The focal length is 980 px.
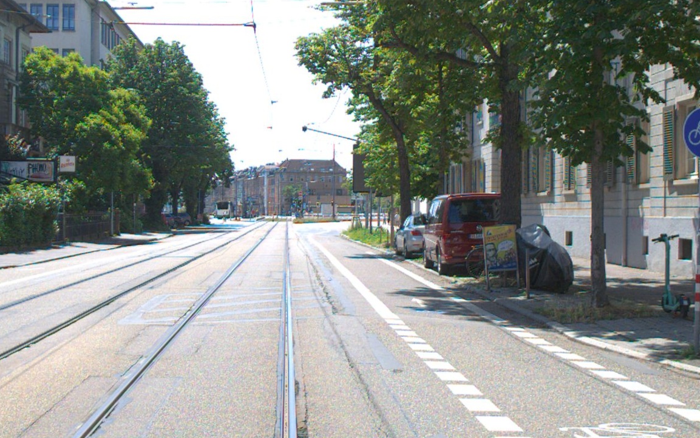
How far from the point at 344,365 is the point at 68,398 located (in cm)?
311

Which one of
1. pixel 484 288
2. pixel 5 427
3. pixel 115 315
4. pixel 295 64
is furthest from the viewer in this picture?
pixel 295 64

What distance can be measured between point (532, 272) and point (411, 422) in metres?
12.9

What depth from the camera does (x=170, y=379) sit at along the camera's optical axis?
9.00 meters

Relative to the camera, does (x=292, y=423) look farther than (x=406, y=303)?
No

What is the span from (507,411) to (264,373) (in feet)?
8.62

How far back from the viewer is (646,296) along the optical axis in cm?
1851

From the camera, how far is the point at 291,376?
953cm

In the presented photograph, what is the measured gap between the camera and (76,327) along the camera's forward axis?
42.5ft

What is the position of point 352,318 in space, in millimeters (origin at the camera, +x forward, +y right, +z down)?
(14624, 35, 1415)

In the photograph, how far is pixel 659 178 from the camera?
82.9 feet

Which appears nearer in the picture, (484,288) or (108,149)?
(484,288)

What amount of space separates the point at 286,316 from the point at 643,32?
258 inches

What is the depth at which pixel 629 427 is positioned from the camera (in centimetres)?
734

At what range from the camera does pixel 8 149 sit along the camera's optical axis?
157 feet

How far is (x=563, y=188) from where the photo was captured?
3308 cm

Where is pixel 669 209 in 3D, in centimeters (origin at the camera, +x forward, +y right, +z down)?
(2349, 753, -22)

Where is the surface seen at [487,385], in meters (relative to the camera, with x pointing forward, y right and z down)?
(9.03, 1.25, 1.44)

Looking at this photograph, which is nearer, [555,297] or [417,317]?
[417,317]

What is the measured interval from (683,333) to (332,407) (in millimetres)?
7290

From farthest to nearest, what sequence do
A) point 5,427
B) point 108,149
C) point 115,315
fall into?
1. point 108,149
2. point 115,315
3. point 5,427

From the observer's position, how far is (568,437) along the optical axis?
6.94m

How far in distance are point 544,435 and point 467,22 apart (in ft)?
45.6
